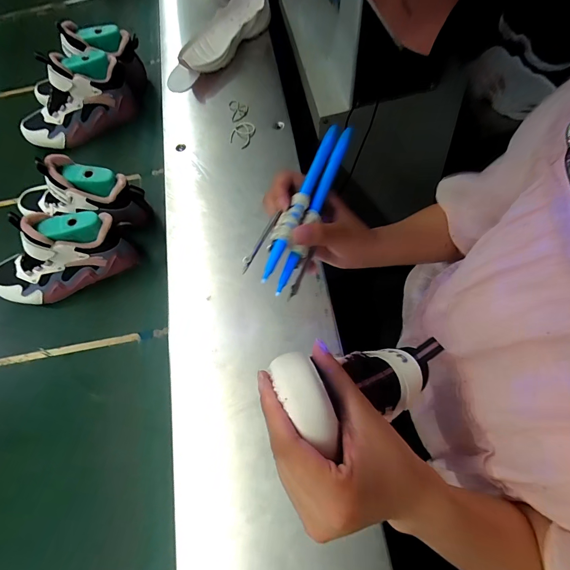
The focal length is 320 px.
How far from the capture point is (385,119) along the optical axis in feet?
2.184

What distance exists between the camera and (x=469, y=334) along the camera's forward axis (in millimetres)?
329

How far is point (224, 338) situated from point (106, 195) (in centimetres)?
27.9

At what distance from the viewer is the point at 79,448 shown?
448 mm

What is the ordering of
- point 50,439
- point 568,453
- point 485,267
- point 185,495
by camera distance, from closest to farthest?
point 568,453, point 485,267, point 185,495, point 50,439

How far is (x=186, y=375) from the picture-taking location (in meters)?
0.438

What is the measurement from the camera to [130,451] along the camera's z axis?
447 millimetres

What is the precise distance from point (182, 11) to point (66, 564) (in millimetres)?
2055

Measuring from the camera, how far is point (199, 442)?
404 mm

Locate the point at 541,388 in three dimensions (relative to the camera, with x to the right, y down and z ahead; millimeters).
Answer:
(207, 84, 260)

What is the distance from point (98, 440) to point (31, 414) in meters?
0.111

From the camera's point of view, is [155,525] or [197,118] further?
[197,118]

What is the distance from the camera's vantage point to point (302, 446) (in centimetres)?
18.4

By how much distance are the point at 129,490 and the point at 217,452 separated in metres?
0.143

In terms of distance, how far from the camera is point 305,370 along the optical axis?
8.01 inches

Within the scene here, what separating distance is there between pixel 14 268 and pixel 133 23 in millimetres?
613

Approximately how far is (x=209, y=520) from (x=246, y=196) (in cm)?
44.4

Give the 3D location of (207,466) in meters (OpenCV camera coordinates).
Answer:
(-0.095, 0.222, 0.394)

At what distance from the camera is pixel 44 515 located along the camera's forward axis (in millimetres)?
416

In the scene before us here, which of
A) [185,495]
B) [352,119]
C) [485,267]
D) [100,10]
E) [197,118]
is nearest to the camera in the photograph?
[485,267]

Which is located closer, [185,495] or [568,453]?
[568,453]

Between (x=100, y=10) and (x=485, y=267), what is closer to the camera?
(x=485, y=267)

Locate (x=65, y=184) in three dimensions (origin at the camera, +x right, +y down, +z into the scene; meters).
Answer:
(-0.314, -0.143, 0.459)
